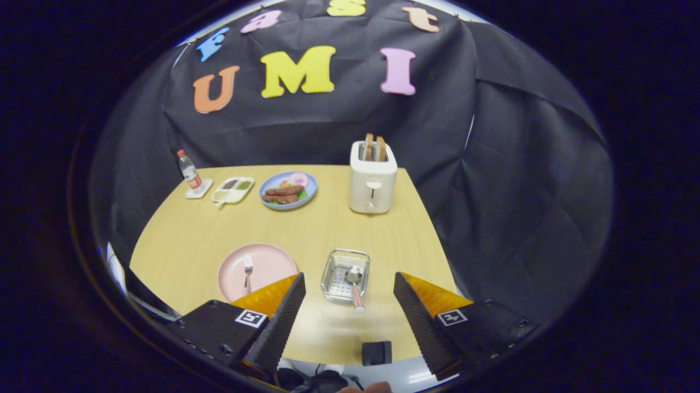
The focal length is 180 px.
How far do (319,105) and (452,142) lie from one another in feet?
2.246

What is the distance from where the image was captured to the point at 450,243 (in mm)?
959

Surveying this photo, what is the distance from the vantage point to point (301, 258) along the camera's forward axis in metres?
0.393

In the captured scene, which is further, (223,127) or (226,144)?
(226,144)

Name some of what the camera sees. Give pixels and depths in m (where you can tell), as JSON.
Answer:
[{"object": "fork", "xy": [248, 273], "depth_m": 0.322}, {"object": "wire cutlery holder", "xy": [333, 275]}, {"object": "small white tray", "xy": [232, 190], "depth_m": 0.549}, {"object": "small black block", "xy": [377, 352]}, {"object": "bottle", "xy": [188, 170]}, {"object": "pink plate", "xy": [268, 261], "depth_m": 0.362}]

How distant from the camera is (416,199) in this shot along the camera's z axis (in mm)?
619

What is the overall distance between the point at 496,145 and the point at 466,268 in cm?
77.9

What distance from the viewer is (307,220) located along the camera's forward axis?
500 mm

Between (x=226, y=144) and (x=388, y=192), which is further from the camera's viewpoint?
(x=226, y=144)

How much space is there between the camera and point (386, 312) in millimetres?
292

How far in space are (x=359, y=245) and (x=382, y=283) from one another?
13.0 centimetres

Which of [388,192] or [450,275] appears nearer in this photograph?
[450,275]

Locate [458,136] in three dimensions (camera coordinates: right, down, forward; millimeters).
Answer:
(531, -384, 734)

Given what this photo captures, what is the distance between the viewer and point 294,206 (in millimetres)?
520

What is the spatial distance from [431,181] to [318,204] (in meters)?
0.706

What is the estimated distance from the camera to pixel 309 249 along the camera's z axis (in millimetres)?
419

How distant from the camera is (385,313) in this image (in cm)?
29.0

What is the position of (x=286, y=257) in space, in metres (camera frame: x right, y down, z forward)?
(-0.155, 0.147, 0.361)
